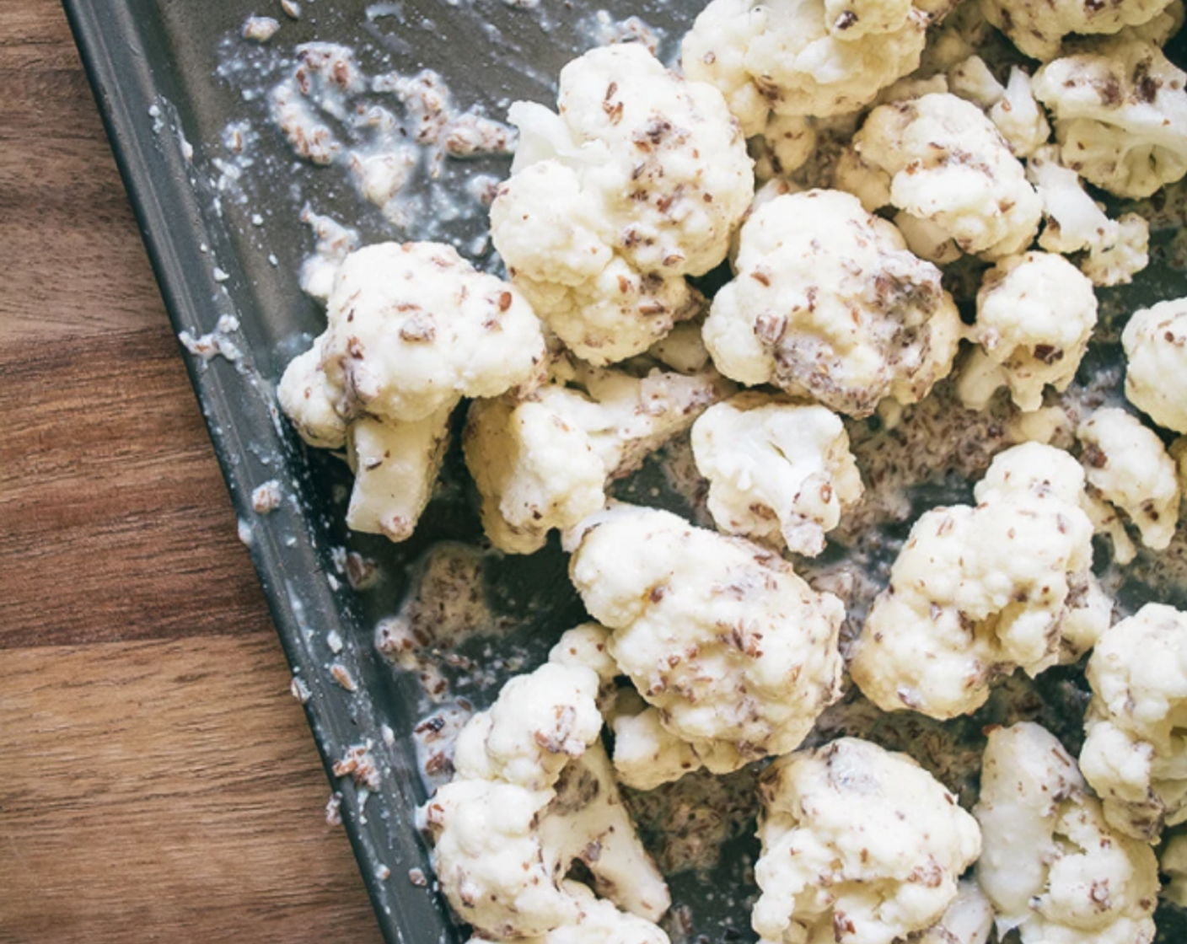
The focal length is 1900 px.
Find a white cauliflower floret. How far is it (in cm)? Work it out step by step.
Position in the image: (621, 200)
Opposite edges: (581, 356), (654, 60)
Span in the image = √((654 - 581)² + (356 - 60)²) = 305 px
Actual span ≈ 5.2 cm
Depth = focal length × actual span / span in the image = 1900 × 5.2 / 305 = 32.4 cm
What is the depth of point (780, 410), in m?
0.330
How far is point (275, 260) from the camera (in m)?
0.334
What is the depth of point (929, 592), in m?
0.332
